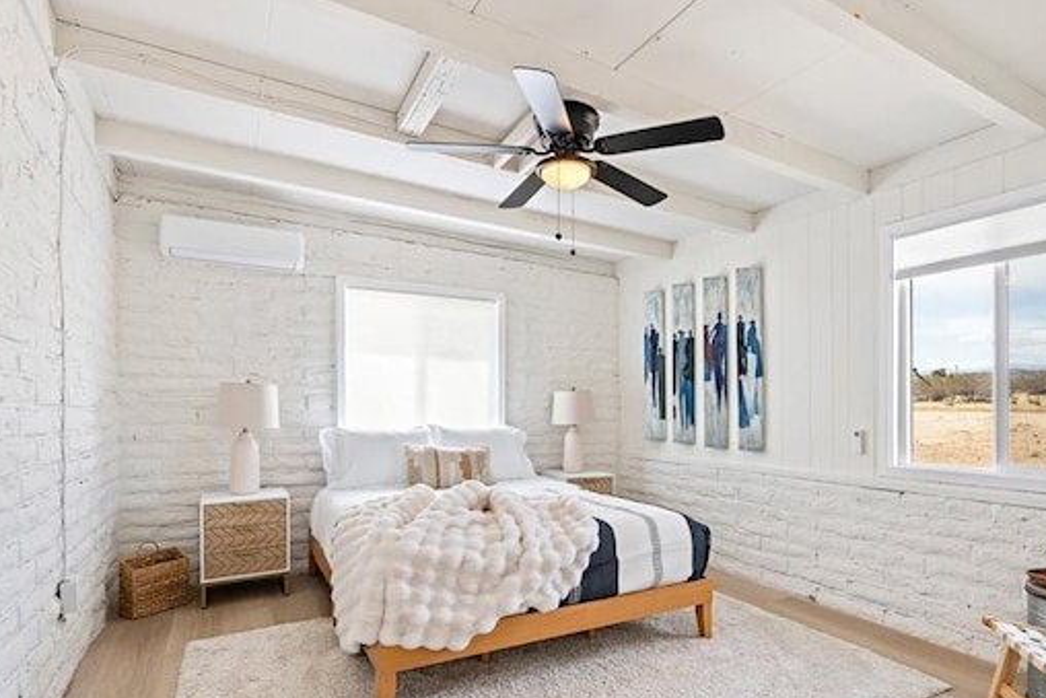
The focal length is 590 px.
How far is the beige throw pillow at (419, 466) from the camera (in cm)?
391.1
